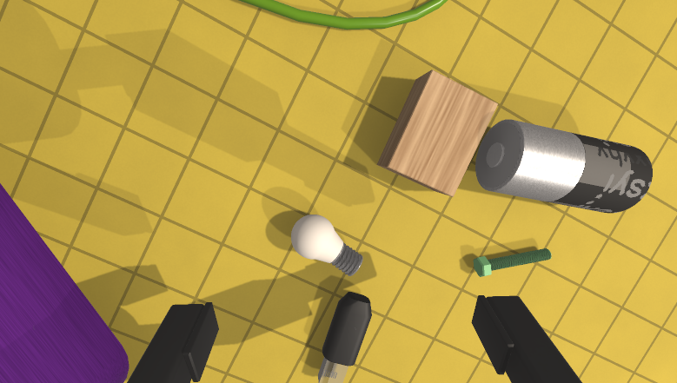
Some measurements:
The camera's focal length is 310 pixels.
Query: Please compare the plug at (344,339) and the spot at pixel (612,243) and say which is nearer to the camera.
Result: Pretty sure it's the plug at (344,339).
Query: The bolt at (509,260) farther than the block at (437,133) by?
Result: The bolt at (509,260) sits 2.7 centimetres further back.
Query: Report the depth value at the bulb at (323,244).
Result: 13.7 centimetres or so.
Query: Which one is deeper in the image, the spot at pixel (526,20) or the battery at (562,168)?
Result: The spot at pixel (526,20), by depth.
Query: how much farther is the spot at pixel (554,127) compared to the spot at pixel (31,146)
Result: Roughly 2.8 centimetres farther from the camera.
Query: Give the 3D distance separating the plug at (344,339) and the bolt at (509,260).
Result: Around 9.3 centimetres.
